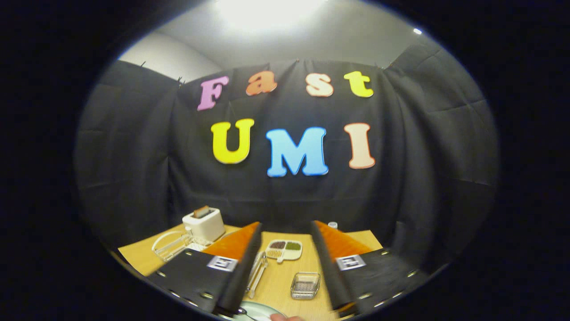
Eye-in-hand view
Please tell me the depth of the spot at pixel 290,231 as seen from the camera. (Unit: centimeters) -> 80.9cm
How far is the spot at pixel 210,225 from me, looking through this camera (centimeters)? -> 57.7cm
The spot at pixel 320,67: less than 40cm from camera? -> no
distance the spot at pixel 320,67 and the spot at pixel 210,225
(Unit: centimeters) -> 130.4cm
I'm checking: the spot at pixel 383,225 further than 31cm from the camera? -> yes
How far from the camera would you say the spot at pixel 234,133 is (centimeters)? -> 84.7cm
